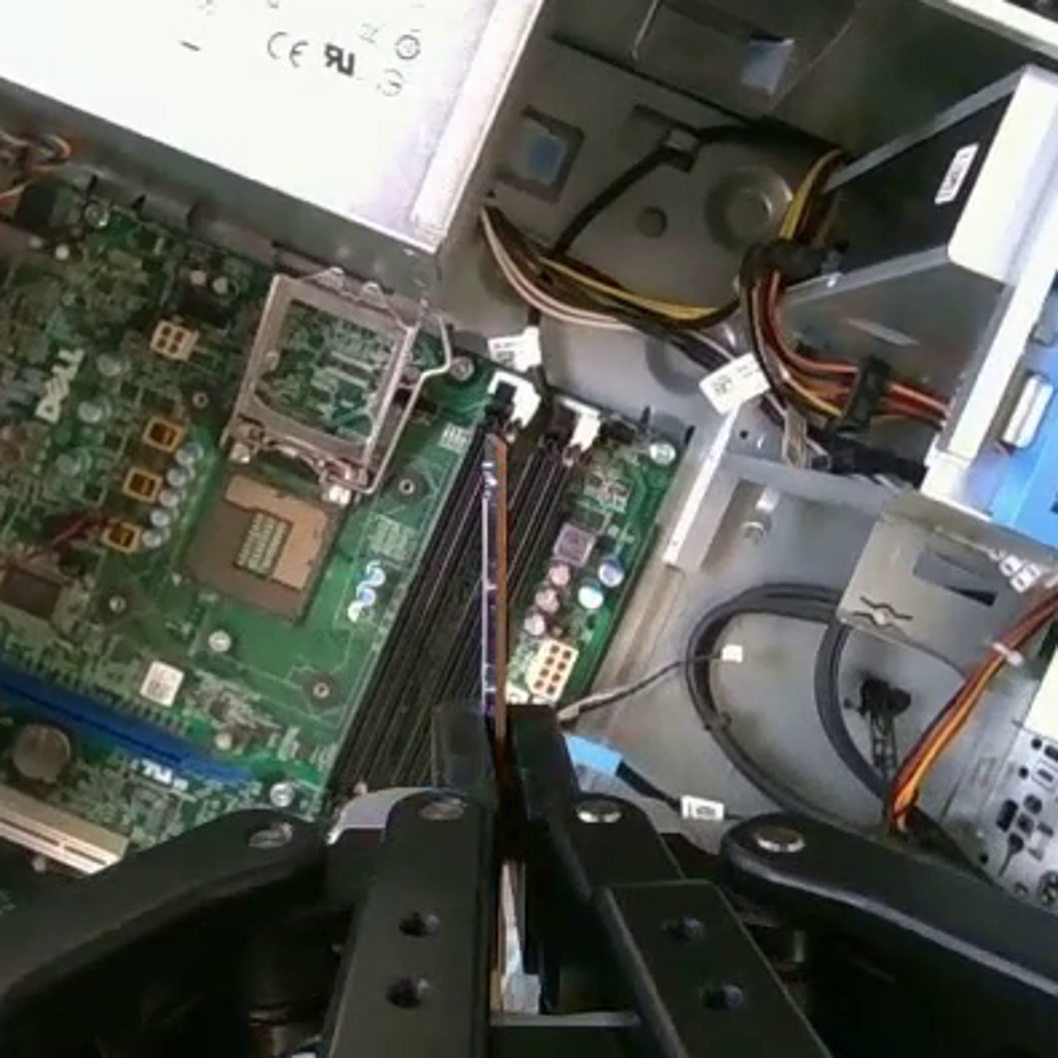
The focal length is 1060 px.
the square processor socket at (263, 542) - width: 0.043 meters
